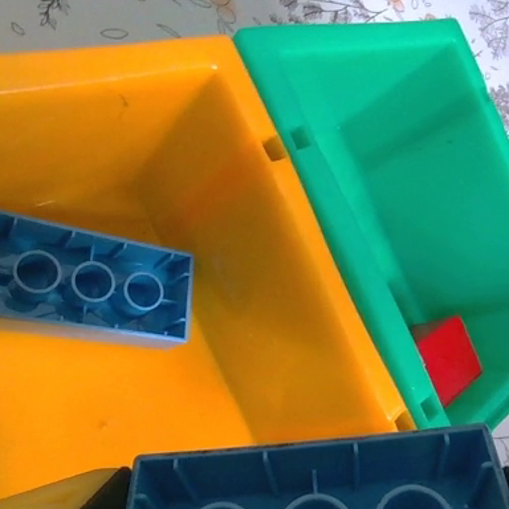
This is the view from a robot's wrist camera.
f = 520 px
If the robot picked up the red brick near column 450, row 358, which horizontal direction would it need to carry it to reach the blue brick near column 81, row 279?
left

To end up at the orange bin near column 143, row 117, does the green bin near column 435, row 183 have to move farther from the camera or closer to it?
closer

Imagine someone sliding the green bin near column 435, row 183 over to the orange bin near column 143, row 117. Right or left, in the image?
left

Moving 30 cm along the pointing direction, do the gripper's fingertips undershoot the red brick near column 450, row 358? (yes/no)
No

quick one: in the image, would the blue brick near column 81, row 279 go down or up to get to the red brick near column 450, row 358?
down

